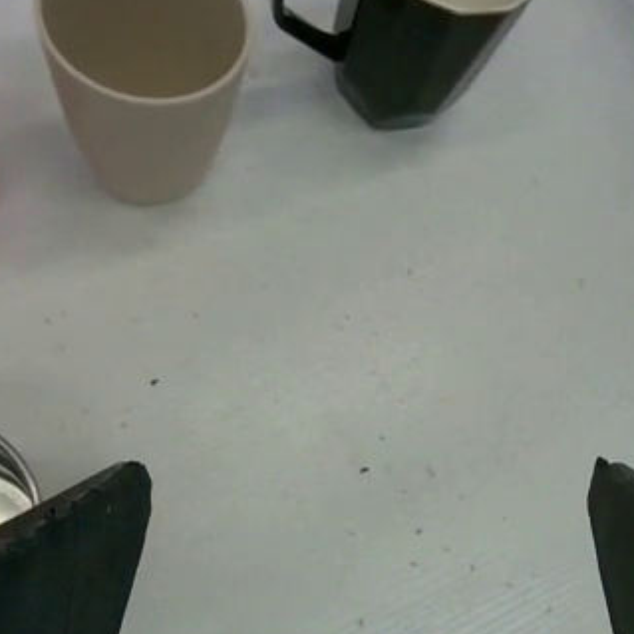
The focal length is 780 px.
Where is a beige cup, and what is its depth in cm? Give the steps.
Pixel: (142, 16)
Opposite edges: (59, 91), (249, 27)
Size in pixels = sqrt((249 - 59)^2 + (91 - 27)^2) = 200 px
Physical size: about 7.5 cm
Distance from the camera = focal length * physical size / size in pixels = 780 * 7.5 / 200 = 29.2 cm
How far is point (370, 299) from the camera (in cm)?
39.8
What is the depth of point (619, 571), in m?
0.133
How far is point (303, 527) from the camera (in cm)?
35.8
